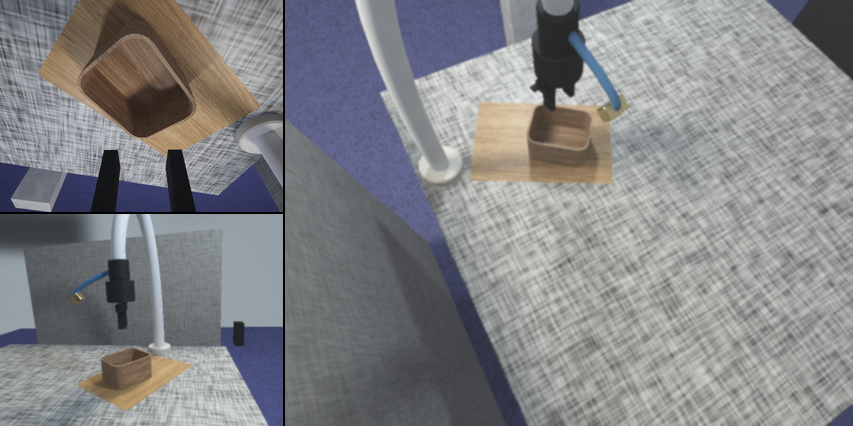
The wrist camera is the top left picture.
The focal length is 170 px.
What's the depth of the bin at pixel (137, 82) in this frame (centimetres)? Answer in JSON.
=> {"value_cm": 26.1}
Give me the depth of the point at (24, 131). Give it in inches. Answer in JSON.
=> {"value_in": 13.5}
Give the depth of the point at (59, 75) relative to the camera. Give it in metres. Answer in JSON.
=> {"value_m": 0.260}
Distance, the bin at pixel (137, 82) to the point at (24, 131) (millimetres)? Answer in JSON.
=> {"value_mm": 265}
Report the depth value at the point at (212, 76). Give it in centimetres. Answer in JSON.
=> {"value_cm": 25.3}
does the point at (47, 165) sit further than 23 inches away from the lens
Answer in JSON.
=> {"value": false}
